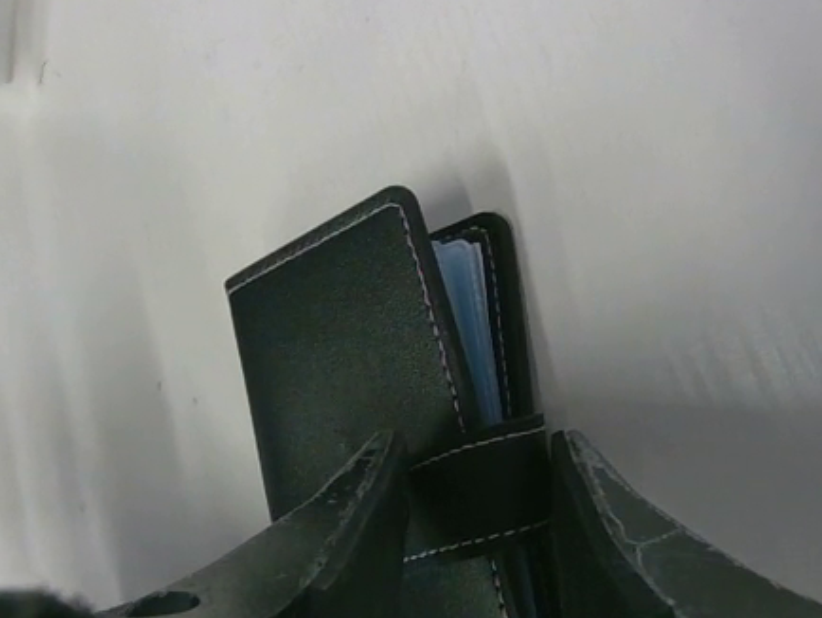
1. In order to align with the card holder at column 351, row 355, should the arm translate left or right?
left
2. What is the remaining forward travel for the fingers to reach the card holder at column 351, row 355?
2.4 cm
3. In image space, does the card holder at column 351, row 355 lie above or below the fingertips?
above
